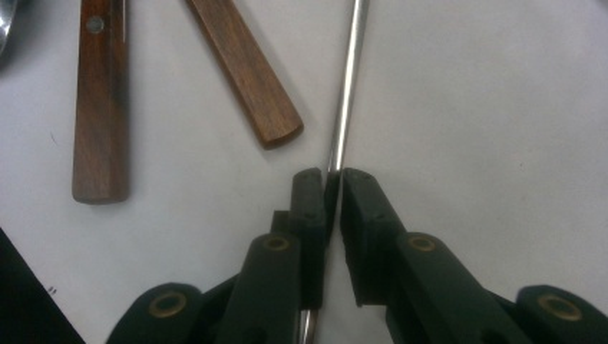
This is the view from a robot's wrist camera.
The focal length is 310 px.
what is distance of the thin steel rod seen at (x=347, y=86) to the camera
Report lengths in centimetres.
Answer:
11.3
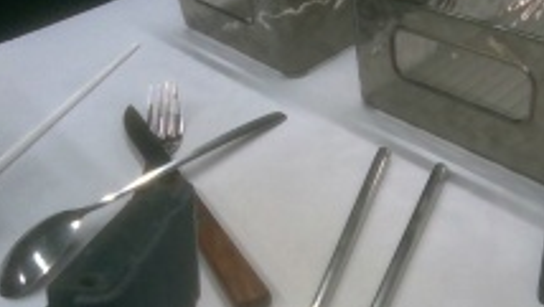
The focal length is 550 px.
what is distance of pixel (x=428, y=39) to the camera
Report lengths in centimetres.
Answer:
27.8
